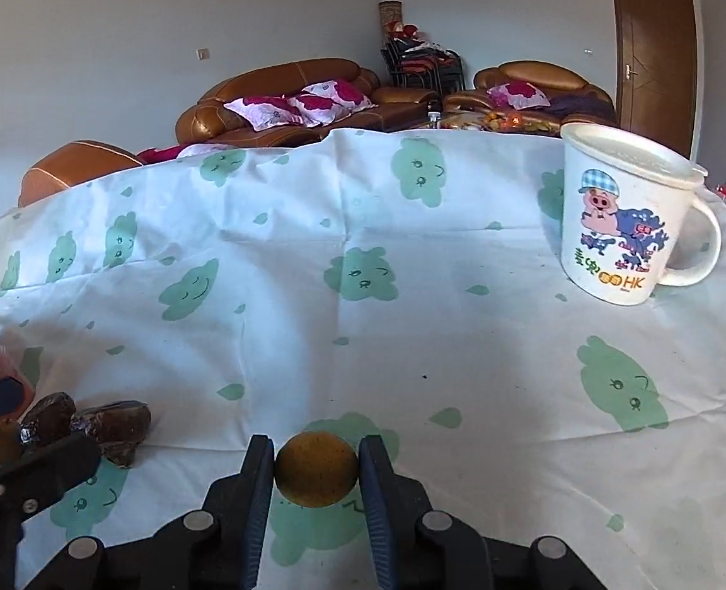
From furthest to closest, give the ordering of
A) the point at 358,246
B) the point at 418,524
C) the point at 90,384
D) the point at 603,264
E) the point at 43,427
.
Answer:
1. the point at 358,246
2. the point at 603,264
3. the point at 90,384
4. the point at 43,427
5. the point at 418,524

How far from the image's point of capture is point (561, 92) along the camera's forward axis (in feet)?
9.462

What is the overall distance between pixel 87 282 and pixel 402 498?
34.3cm

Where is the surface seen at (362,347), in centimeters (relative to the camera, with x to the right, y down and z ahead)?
(0.0, 2.6, 19.4)

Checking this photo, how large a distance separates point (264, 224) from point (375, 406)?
0.670 feet

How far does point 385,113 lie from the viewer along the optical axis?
279.0 cm

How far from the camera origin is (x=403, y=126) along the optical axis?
112.30 inches

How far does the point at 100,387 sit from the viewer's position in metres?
0.185

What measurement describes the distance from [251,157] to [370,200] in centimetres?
11.9

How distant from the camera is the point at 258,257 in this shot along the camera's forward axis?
271mm

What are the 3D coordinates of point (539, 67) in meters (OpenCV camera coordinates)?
(1.750, -2.224, 2.985)

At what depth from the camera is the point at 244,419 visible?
0.540 feet

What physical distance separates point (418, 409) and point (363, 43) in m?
4.444

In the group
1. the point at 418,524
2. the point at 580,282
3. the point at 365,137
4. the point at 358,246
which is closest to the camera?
the point at 418,524

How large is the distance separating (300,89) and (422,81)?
1.454m

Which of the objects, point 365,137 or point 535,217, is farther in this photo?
point 365,137

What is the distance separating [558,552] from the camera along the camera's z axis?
5.7cm

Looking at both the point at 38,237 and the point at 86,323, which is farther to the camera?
the point at 38,237

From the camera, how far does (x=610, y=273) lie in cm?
20.7

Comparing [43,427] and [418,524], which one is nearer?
[418,524]

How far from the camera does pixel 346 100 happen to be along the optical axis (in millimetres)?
2754

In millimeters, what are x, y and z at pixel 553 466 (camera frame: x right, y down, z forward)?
(81, 66, 134)

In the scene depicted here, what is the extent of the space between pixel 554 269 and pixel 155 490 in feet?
0.896
